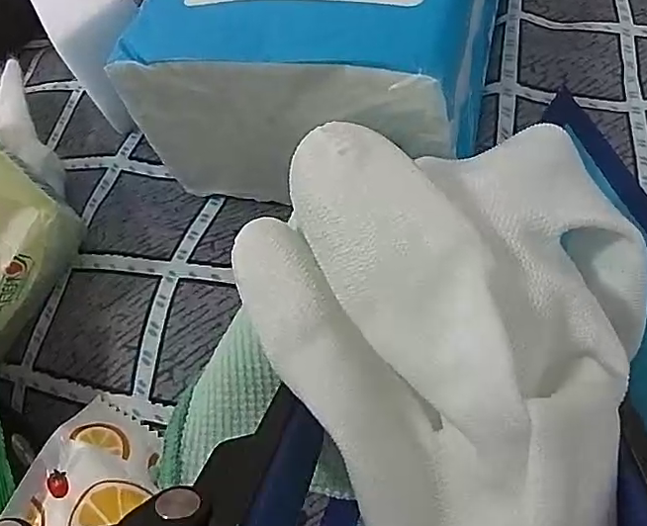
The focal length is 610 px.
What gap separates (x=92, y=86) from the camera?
188 millimetres

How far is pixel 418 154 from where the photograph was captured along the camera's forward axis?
5.49 inches

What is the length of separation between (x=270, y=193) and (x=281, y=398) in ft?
0.271

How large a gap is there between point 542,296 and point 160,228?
12.3 centimetres

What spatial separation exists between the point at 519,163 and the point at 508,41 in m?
0.107

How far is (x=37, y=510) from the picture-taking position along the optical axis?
0.134m

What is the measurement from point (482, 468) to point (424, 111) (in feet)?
0.248

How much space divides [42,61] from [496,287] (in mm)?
249

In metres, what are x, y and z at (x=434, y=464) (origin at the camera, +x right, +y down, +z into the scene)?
(0.017, 0.032, 0.092)

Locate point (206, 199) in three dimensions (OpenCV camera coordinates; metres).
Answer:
(-0.036, -0.019, 0.184)

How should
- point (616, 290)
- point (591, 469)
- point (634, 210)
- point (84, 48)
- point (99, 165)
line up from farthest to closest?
point (99, 165)
point (84, 48)
point (634, 210)
point (616, 290)
point (591, 469)

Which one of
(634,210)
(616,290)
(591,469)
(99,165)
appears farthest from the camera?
(99,165)

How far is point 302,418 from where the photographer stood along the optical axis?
101 millimetres

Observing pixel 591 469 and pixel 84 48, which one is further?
pixel 84 48

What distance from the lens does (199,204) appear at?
0.184 m

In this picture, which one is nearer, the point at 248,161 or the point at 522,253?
the point at 522,253

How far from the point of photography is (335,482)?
0.388 ft

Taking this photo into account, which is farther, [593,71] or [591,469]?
[593,71]

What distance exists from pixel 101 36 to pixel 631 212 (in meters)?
0.167

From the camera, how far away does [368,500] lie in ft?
0.303

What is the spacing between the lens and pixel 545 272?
95 millimetres

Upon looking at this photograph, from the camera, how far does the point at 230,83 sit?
138 mm

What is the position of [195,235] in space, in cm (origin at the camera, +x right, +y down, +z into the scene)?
(-3.8, -0.8, 17.6)
